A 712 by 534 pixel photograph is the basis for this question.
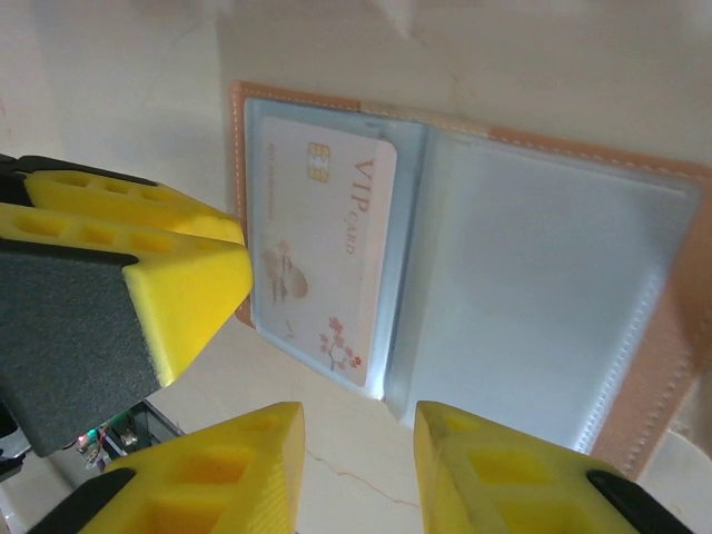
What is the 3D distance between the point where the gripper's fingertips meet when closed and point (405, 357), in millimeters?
54

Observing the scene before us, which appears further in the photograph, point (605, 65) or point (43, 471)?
point (43, 471)

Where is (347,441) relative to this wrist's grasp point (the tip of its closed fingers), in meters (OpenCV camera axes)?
(-0.004, 0.043, 0.097)

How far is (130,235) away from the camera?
114mm

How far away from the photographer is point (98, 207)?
129 millimetres

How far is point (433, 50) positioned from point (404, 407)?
11.1 centimetres

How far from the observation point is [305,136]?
0.442 ft

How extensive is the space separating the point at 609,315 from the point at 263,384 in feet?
0.542

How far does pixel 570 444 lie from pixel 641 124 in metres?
0.086

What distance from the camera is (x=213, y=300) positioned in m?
0.122

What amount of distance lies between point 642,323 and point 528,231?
3.4cm

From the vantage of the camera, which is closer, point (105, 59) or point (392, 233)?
point (392, 233)

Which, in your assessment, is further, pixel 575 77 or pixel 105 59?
pixel 105 59

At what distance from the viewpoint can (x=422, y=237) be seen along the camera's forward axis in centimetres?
13.2

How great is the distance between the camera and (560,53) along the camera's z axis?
0.097m

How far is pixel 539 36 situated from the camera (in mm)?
99

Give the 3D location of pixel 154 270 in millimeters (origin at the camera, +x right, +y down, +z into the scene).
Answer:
(-47, 1, 103)

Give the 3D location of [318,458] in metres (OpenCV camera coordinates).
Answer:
(-0.017, 0.093, 0.210)

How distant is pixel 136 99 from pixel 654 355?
0.778ft

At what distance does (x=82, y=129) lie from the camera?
266 millimetres

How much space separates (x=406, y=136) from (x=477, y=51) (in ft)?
0.088

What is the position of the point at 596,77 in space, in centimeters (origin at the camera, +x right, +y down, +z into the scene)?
(5.3, -4.1, 9.4)

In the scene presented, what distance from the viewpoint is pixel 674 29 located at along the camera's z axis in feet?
0.277

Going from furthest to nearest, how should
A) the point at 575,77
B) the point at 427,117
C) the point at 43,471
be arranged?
the point at 43,471, the point at 427,117, the point at 575,77

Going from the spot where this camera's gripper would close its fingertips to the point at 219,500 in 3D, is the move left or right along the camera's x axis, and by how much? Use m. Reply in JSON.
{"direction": "left", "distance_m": 0.019}

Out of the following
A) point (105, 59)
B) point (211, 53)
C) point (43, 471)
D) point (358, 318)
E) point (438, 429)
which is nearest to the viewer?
point (438, 429)

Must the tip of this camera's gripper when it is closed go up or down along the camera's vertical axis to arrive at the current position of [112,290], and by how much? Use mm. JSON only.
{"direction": "up", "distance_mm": 28}
